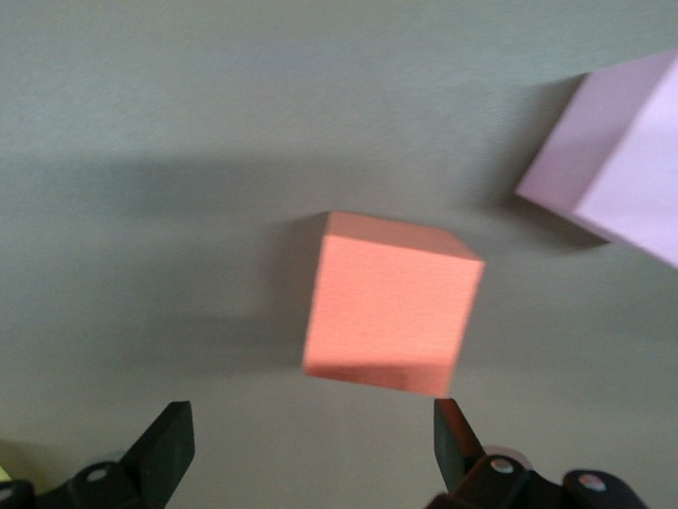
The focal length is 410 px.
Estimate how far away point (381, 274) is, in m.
0.151
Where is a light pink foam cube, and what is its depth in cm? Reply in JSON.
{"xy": [604, 172], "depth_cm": 14.2}
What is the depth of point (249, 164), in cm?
20.5
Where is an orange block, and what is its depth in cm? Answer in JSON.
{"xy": [396, 283], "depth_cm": 15.1}
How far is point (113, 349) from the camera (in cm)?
23.4
